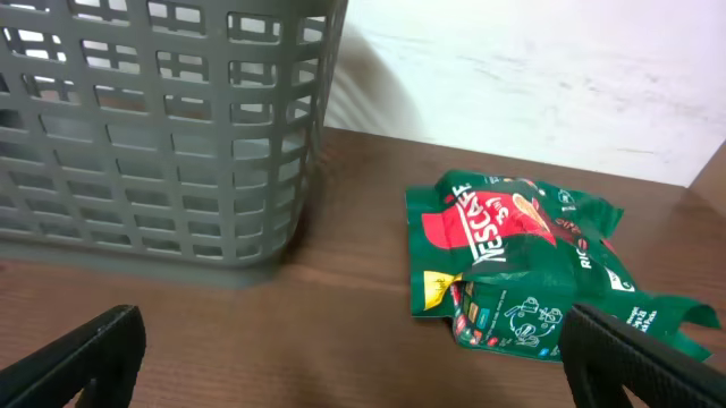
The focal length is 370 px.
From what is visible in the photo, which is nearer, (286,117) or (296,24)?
(296,24)

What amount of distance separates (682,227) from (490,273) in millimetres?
423

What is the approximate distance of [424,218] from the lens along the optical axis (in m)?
0.39

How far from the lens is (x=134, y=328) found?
8.8 centimetres

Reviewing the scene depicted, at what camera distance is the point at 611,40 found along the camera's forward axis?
0.52 metres

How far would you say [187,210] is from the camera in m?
0.24

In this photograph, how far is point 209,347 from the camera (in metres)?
0.26

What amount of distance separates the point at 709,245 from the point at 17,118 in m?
0.71

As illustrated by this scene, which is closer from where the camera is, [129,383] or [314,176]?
[129,383]

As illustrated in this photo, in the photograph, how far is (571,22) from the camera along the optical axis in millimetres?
507

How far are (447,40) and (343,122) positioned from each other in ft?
0.67

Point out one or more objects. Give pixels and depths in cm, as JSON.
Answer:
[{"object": "green Nescafe bag", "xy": [516, 266], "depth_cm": 26.8}]

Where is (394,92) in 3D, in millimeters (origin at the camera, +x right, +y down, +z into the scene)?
(55, -175, 583)

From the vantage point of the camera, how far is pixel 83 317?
263mm

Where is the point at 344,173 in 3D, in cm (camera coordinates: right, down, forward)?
(-2.0, -3.8, 49.1)

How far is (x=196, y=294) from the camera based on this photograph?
11.59 inches

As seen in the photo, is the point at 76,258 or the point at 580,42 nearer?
the point at 76,258
